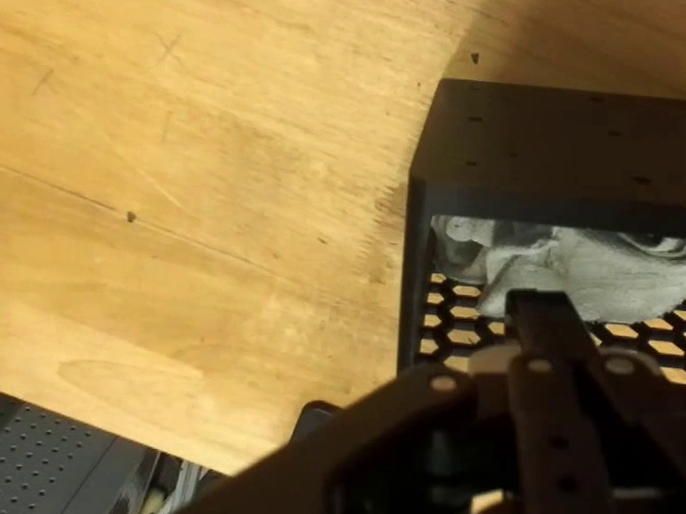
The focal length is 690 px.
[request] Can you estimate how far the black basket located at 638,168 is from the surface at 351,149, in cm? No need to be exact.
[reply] About 16 centimeters, straight-line.
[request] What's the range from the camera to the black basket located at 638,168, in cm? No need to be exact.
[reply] I'd estimate 20 centimeters.
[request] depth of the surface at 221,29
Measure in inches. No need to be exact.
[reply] I'd estimate 13 inches.
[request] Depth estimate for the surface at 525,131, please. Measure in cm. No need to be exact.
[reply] Around 24 centimeters.
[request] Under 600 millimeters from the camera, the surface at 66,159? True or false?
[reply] True.
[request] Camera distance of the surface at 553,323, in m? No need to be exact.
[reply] It's about 0.14 meters away.
